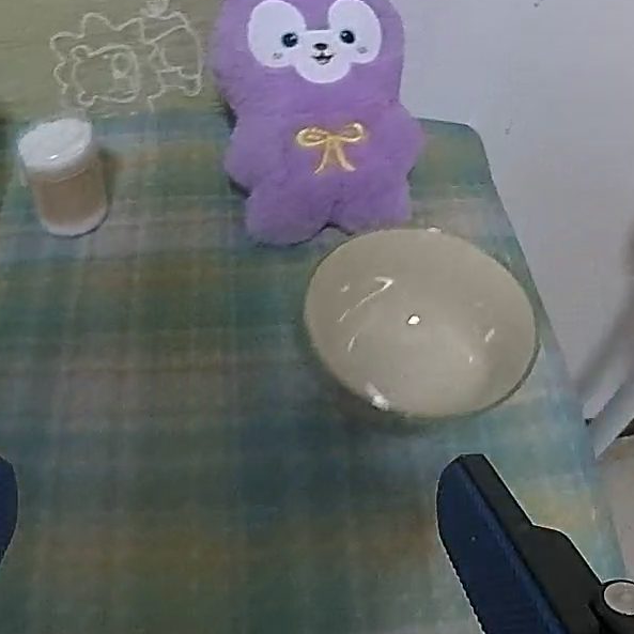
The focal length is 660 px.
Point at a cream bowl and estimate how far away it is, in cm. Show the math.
Pixel: (411, 315)
Edge pixels: (420, 229), (420, 418)
Size in pixels = 418 - 229 = 189 px
Physical size ≈ 10.9 cm
Depth = focal length × physical size / size in pixels = 660 × 10.9 / 189 = 38.1 cm
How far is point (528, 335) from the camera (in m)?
0.319
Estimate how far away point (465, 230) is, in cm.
46.1
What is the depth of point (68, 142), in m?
0.437
